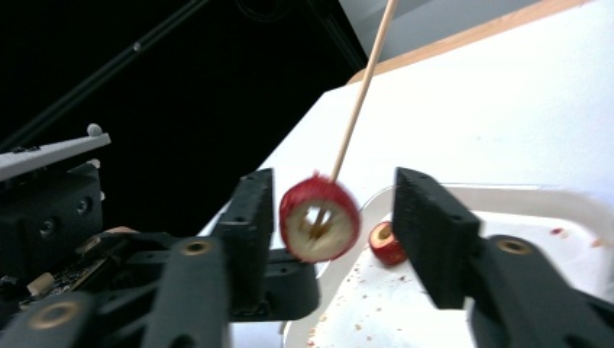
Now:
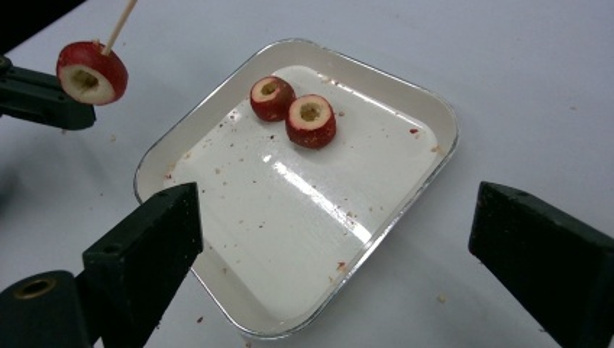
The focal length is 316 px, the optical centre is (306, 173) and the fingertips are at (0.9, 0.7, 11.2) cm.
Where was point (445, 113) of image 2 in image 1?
[585, 203]
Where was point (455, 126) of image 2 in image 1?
[608, 211]
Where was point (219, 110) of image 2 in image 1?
[343, 267]
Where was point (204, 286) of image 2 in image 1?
out of view
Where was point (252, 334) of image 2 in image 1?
out of view
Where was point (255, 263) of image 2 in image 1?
out of view
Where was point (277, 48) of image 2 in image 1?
[380, 197]
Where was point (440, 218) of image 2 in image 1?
out of view
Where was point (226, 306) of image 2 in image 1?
out of view
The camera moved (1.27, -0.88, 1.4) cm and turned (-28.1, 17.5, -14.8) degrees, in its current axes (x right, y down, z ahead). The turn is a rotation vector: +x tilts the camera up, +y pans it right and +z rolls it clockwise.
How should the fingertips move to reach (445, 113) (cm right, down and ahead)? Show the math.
Same point in image 1: (585, 203)
Lens distortion: small, but there's too little parallax to triangulate reliably
Depth ≈ 16.2 cm
Right of the camera = (x - centre x) · depth / focal length = (445 - 306) · 16.2 / 316 = 7.1 cm
Down from the camera = (y - centre y) · depth / focal length = (113 - 173) · 16.2 / 316 = -3.1 cm
From the fingertips = (right, down, depth) - fingertips = (7.1, -3.1, 16.2) - (0.9, 0.7, 11.2) = (6.2, -3.8, 5.0) cm
Would closing now pinch that exact spot? no
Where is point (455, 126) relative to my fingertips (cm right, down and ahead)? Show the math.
Same point in image 1: (608, 211)
Lens distortion: small
Without the rotation = (608, 211) rotated by (28.1, -17.5, 14.8) degrees = (466, 113)
Shift in y = 113 - 126 = -13 px
Pixels from centre = 113 - 173 = -60 px
Depth = (focal length · move down - pixels from centre · move ahead) / shift = (316 · (-0.88) - (-60) · 1.4) / (-13) = (-278.08 - (-84)) / (-13) = -194.08 / (-13) = 14.9 cm
Right of the camera = (x - centre x) · depth / focal length = (455 - 306) · 14.9 / 316 = 7.0 cm
Down from the camera = (y - centre y) · depth / focal length = (126 - 173) · 14.9 / 316 = -2.2 cm
From the fingertips = (right, down, depth) - fingertips = (7.0, -2.2, 14.9) - (0.9, 0.7, 11.2) = (6.1, -2.9, 3.7) cm
Would closing now pinch that exact spot? no
